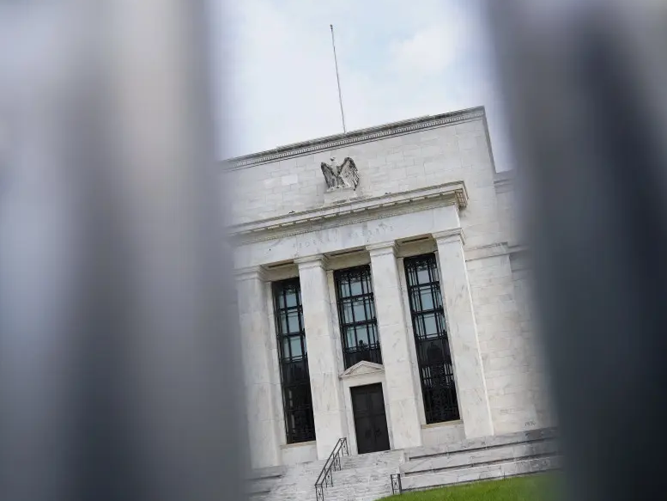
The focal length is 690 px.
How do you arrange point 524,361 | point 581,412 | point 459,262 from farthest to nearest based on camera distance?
point 459,262, point 524,361, point 581,412

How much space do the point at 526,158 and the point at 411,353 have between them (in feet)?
81.4

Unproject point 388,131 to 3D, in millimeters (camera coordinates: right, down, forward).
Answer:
(2242, -4815, 27647)

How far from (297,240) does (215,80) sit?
83.7ft

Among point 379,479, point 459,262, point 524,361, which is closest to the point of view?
point 524,361

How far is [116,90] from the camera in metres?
0.36

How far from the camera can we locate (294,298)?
2707 centimetres

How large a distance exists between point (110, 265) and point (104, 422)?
7cm

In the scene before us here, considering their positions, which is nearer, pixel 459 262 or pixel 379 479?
pixel 379 479

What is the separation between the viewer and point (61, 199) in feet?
1.17

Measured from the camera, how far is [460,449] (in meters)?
20.6

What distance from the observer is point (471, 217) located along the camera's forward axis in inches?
1059

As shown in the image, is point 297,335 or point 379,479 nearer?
point 379,479

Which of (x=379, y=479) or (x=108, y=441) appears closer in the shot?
(x=108, y=441)

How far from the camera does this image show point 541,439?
0.35 m

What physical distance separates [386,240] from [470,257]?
3676 mm

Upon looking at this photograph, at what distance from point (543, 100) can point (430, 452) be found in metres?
22.0

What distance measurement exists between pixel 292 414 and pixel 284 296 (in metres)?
4.55

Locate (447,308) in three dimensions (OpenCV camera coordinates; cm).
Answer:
(411, 209, 2431)

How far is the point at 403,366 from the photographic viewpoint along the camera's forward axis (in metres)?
23.7

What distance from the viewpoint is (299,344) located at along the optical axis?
2666 centimetres

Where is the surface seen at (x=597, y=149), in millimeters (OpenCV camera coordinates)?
(115, -44, 289)

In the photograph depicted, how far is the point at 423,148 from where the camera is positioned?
27.3 metres
